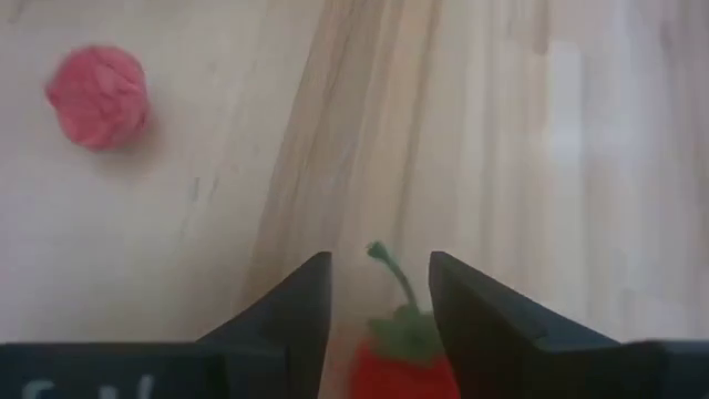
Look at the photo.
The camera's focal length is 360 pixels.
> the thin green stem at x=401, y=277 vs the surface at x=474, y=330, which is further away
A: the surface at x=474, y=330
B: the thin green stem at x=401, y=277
B
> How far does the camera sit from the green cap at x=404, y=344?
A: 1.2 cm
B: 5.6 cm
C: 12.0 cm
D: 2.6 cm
C
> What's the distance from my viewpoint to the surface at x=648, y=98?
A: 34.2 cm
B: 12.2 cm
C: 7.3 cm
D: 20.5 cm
D
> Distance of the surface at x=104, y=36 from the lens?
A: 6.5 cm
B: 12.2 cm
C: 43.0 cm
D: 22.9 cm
B
